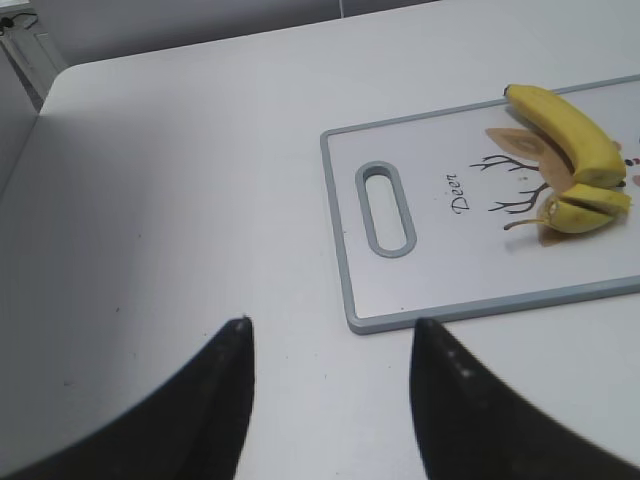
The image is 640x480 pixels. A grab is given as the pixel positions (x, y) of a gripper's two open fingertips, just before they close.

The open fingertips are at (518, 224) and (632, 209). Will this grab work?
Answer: Yes

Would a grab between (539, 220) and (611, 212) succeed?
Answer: No

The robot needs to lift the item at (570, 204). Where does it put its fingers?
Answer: [[518, 221], [637, 221]]

